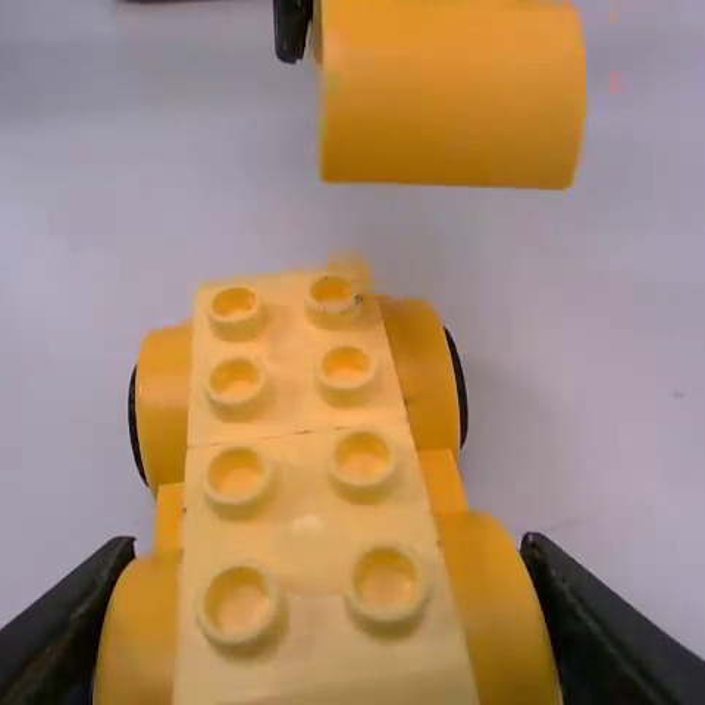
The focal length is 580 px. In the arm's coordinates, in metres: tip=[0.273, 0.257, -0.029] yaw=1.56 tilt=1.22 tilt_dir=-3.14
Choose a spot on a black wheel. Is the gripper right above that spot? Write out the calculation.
Black wheel: pixel (456, 367)
Spot straight below the gripper: (333, 570)
Gap right in the picture ≈ 0.024 m
Gap up in the picture ≈ 0.035 m
Picture right, in the arm's axes = (cos(yaw), sin(yaw)) = (cos(1.56), sin(1.56)) = (0.011, 1.000)
Picture up, in the arm's axes = (-sin(yaw), cos(yaw)) = (-1.000, 0.011)
Move = gap right × picture right + gap up × picture up = 0.024 × (0.011, 1.000) + 0.035 × (-1.000, 0.011) = (-0.035, 0.024) m
Target = tip + move = (0.273, 0.257) + (-0.035, 0.024) = (0.238, 0.281) m
Length of the move = √((-0.035)² + 0.024²) = 0.042 m
Lined up (within 0.02 m)? 0.042 ≥ 0.02, so no
